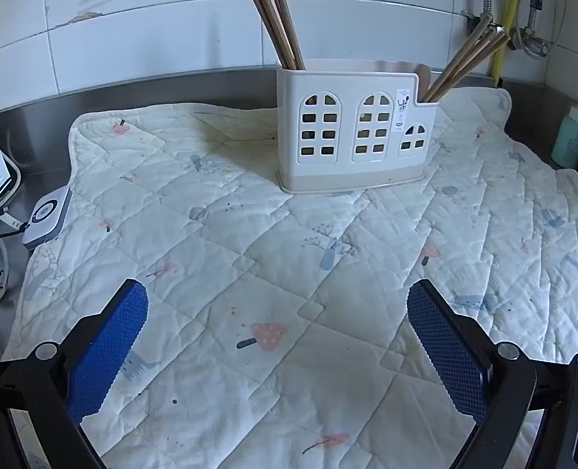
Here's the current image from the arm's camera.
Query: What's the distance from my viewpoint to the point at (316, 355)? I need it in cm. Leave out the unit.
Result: 22.1
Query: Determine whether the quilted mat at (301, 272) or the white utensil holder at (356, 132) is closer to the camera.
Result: quilted mat
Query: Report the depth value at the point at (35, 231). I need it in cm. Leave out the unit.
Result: 28.9
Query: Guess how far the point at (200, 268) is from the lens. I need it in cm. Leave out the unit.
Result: 28.0
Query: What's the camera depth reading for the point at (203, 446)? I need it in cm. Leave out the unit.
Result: 16.5
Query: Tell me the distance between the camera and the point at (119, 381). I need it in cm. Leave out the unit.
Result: 19.1
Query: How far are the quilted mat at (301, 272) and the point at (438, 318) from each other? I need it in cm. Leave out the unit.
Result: 19.1
